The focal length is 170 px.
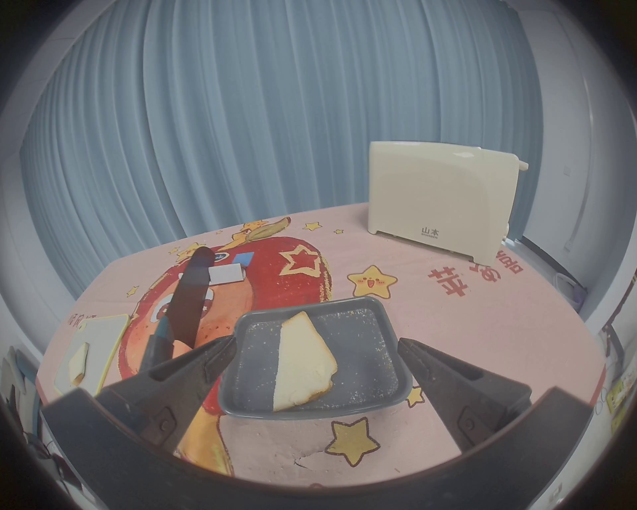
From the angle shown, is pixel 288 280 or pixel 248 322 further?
pixel 288 280

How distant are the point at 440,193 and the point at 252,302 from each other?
291 mm

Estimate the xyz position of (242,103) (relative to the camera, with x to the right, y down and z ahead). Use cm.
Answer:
(-36.2, -71.6, 60.5)

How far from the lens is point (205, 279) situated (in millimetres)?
226

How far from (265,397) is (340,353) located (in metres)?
0.07

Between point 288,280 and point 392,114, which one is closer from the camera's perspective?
point 288,280

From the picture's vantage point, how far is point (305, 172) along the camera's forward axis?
833 millimetres

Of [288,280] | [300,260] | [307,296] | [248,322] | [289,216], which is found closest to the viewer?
[248,322]

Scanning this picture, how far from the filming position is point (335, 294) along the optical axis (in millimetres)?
207

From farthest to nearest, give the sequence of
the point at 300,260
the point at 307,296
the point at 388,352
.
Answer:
the point at 300,260, the point at 307,296, the point at 388,352

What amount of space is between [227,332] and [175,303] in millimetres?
68

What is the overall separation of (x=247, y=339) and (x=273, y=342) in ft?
0.10

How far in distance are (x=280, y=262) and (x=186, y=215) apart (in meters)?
0.93

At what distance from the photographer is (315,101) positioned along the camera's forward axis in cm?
64.4

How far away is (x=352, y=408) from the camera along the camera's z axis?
101 mm

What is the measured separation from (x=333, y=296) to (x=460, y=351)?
0.488ft

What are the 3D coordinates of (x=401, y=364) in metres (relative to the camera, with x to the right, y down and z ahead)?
(0.067, 0.089, 0.118)

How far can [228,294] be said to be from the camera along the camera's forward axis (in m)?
0.23

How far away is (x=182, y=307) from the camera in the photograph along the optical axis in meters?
0.15

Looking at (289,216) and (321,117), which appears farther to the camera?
(321,117)

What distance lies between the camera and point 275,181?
0.84 metres

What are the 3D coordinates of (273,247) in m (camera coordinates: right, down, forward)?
(-0.084, -0.014, 0.319)

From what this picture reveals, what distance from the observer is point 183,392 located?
46 mm
